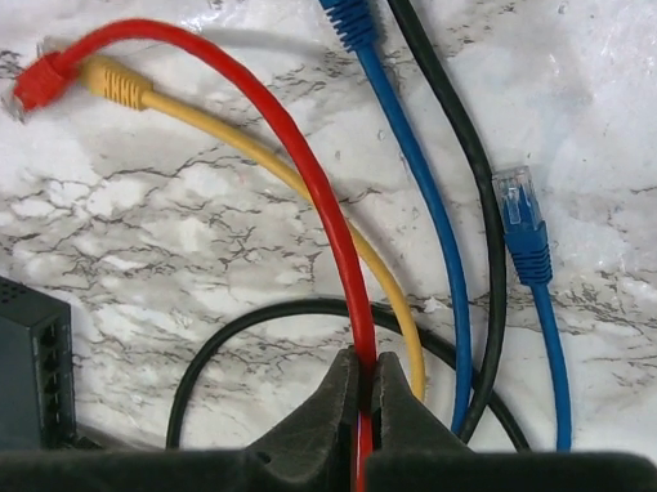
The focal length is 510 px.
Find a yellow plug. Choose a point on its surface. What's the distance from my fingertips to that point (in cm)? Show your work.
Where the fingertips would meet: at (374, 362), depth ≈ 14.9 cm
Yellow plug: at (111, 80), depth ≈ 19.3 cm
Forward = object depth - fingertip depth = 19.3 - 14.9 = 4.4 cm
Right of the fingertips ≈ -10.3 cm
Down from the fingertips ≈ -10.3 cm
Straight-line distance = √(forward² + right² + down²) = √(4.4² + (-10.3)² + (-10.3)²) = 15.2 cm
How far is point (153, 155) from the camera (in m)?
0.21
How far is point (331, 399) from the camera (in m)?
0.10
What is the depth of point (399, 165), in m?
0.19
